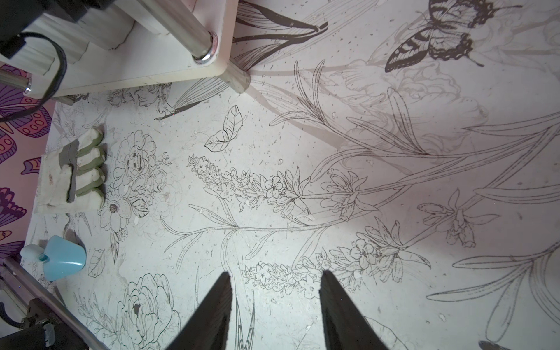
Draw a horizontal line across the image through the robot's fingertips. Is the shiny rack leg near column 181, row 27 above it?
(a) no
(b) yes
(b)

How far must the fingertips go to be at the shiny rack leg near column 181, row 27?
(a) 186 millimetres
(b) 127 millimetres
(a)

